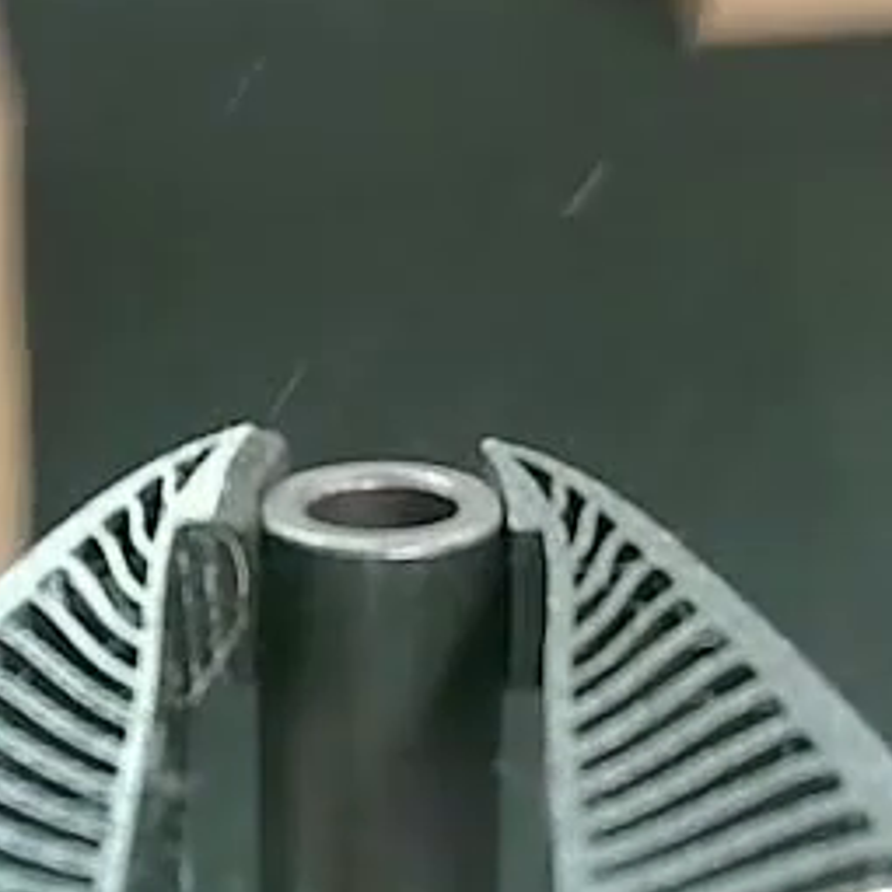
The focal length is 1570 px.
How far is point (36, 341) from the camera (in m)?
0.405
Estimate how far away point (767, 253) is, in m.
0.412
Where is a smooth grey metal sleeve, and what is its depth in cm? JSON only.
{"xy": [383, 554], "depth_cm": 11.9}
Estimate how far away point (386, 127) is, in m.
0.459
